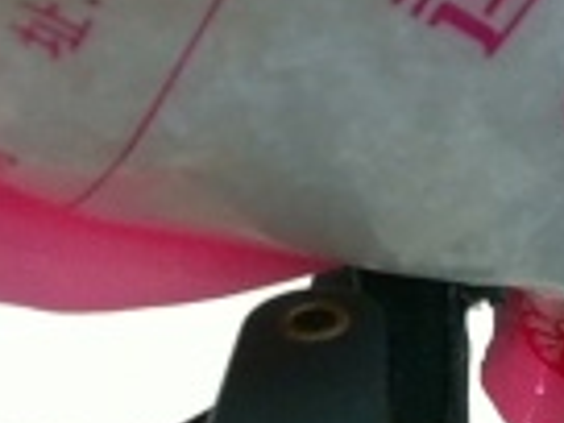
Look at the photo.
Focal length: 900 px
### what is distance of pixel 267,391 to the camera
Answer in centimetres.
6.5 cm

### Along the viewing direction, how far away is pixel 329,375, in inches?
2.6 in

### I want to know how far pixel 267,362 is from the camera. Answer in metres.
0.068 m

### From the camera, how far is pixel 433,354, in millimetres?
77 mm

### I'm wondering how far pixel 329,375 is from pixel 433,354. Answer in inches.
0.6 in

